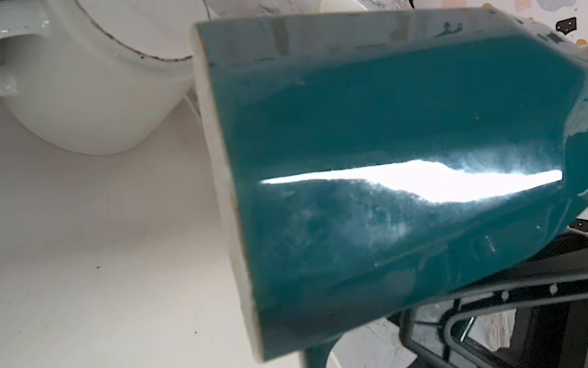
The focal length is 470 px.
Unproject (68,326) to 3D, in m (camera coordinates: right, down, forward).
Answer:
(-0.100, 0.061, 0.245)

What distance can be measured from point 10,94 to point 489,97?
9.24 inches

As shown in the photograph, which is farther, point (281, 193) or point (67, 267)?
point (67, 267)

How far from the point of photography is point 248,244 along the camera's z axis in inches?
3.58

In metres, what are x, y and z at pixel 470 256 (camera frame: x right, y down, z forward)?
(0.043, 0.016, 0.107)

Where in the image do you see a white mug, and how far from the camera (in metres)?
[104, 74], 0.225 metres

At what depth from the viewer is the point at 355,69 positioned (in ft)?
0.321

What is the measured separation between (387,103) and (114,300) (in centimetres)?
20.8

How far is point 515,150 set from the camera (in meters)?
0.102

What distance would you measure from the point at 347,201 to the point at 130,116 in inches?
7.44

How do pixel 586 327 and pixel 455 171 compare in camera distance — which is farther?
pixel 586 327

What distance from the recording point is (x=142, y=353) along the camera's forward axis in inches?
10.21

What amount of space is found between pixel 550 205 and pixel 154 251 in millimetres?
224

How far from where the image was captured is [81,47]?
0.710 feet

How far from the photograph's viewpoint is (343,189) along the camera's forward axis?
9.3cm

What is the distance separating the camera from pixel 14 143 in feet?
0.864

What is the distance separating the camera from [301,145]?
0.091 meters
